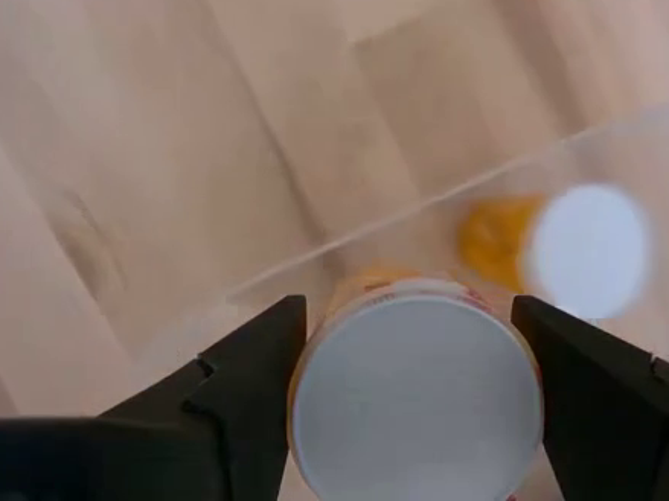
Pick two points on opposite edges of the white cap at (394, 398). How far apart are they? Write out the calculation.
Physical size ≈ 4.0 cm
Endpoints: (294, 398), (540, 398)
Apparent size = 540 − 294 = 246 px
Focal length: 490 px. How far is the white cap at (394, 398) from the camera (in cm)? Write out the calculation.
Depth = focal length × physical size / apparent size = 490 × 4.0 / 246 = 8.0 cm
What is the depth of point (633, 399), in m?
0.065
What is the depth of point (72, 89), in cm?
18.6
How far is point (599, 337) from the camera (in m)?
0.084
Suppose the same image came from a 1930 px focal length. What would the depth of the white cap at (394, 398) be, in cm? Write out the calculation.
Depth = focal length × physical size / apparent size = 1930 × 4.0 / 246 = 31.4 cm
